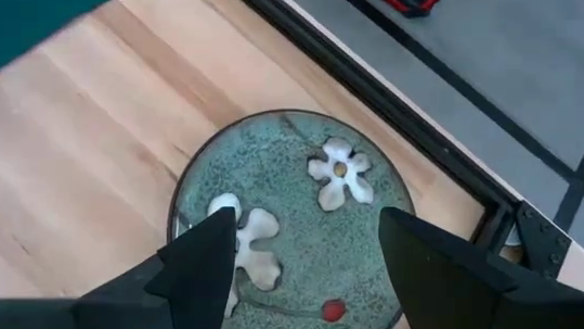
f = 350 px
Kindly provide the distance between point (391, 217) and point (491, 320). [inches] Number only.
1.6
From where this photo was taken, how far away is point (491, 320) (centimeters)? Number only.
6.2
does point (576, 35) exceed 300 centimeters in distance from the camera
Nope
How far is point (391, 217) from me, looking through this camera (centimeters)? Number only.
9.9
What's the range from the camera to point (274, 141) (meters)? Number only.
0.315
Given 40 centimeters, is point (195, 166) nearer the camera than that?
Yep
